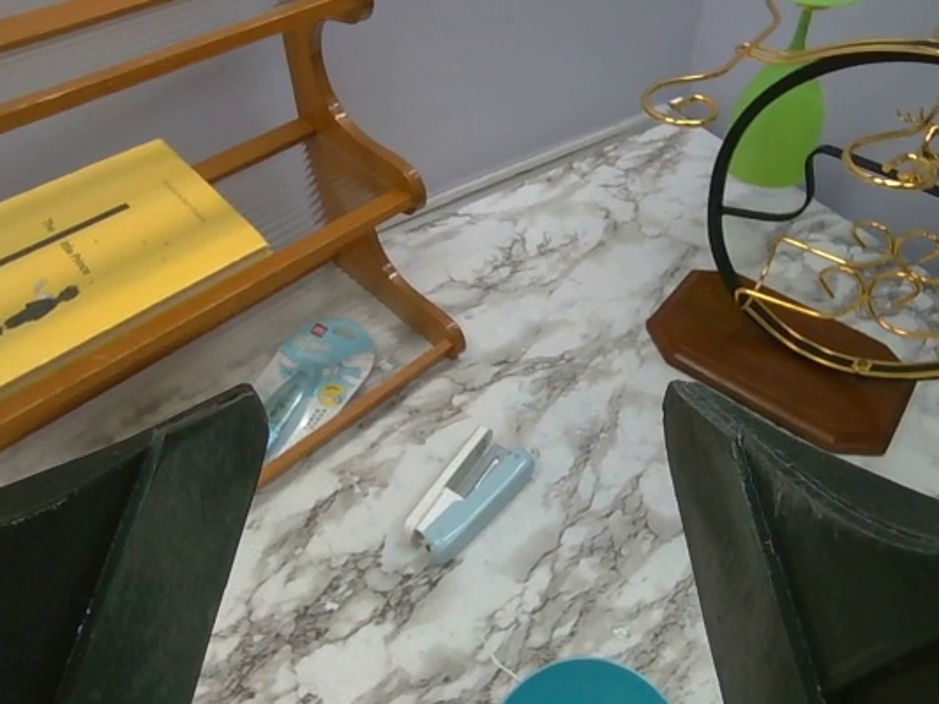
Must the jaws be moved left so they line up with the blue cup? Yes or no? -> No.
Looking at this frame, how far are the fingertips from the rack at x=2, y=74, in centimetres? Tell me briefly. -> roughly 36.2 centimetres
